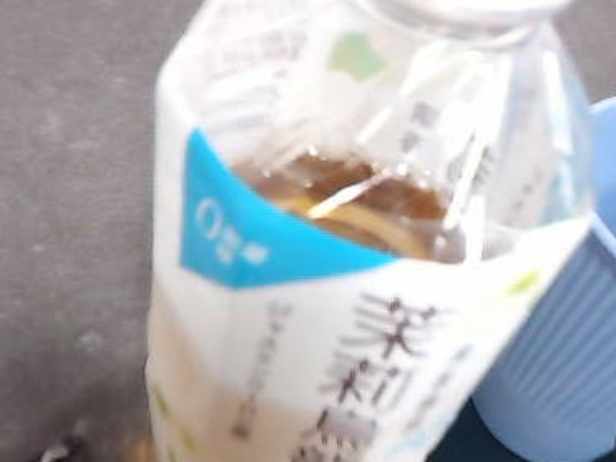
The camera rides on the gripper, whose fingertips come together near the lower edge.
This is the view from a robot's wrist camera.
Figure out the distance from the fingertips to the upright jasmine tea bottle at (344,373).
Approx. 2.5cm.
